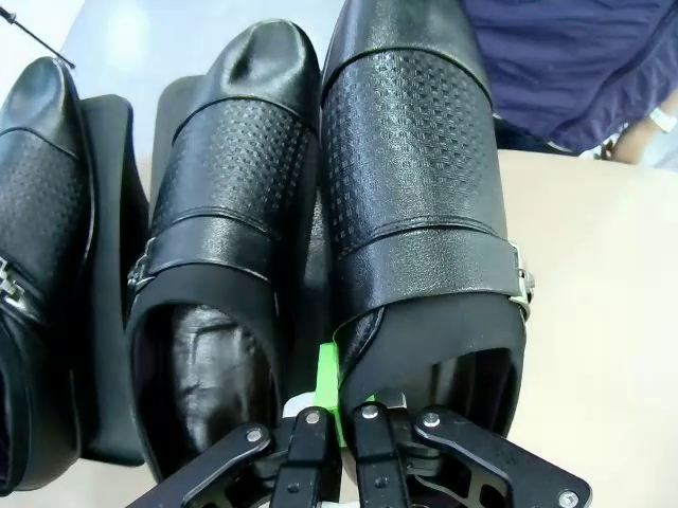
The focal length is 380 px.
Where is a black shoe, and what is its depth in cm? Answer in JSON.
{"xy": [215, 279], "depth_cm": 13.1}
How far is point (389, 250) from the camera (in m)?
0.112
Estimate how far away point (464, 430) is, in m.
0.091
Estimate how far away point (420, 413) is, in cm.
9.9
